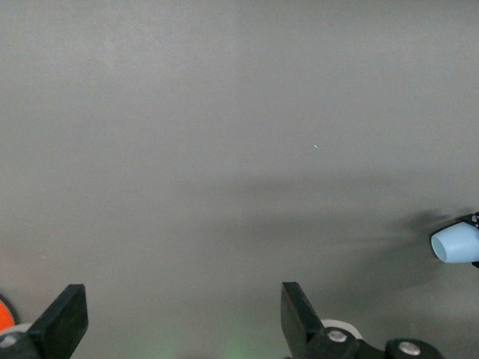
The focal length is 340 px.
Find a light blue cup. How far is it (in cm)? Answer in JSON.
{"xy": [455, 244], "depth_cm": 55.2}
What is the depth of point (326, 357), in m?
0.096
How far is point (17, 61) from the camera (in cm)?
55.1
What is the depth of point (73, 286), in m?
0.150
